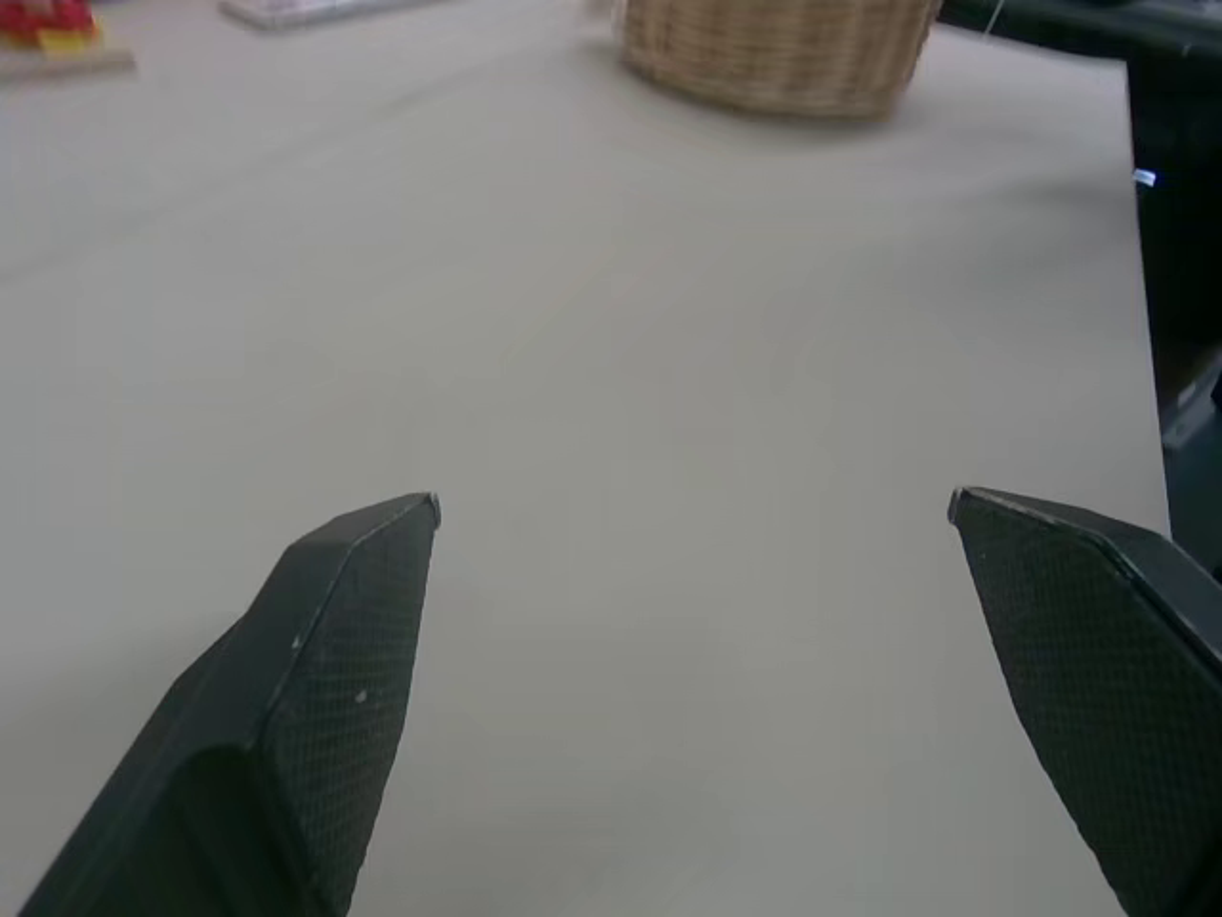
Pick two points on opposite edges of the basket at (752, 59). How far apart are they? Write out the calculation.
Real size ≈ 17.0 cm
Edge pixels: (625, 59), (917, 59)
Size in pixels = 917 - 625 = 292 px
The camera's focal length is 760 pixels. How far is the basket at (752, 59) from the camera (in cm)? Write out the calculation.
Depth = focal length * real size / size in pixels = 760 * 17.0 / 292 = 44.2 cm
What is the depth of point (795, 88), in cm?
41.8
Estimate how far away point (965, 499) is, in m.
0.101
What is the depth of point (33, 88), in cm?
36.2
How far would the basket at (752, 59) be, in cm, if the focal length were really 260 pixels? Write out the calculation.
Depth = focal length * real size / size in pixels = 260 * 17.0 / 292 = 15.1 cm
